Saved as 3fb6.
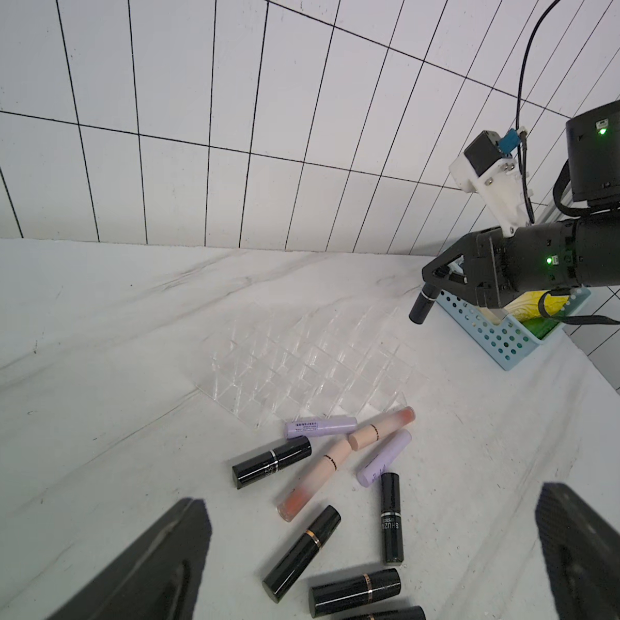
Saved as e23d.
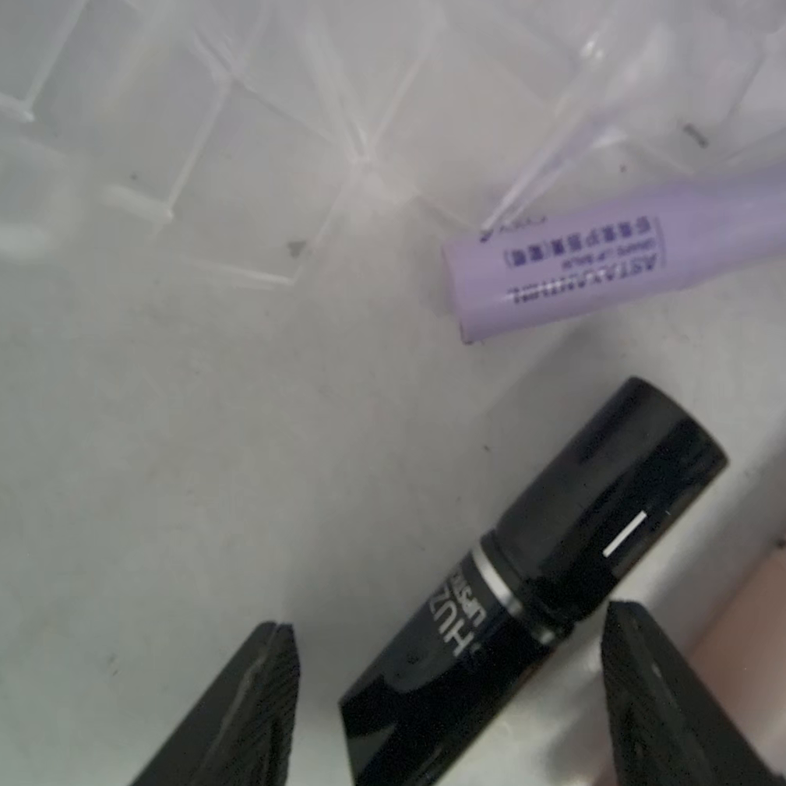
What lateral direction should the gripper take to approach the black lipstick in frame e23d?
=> right
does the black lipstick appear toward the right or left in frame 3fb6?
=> right
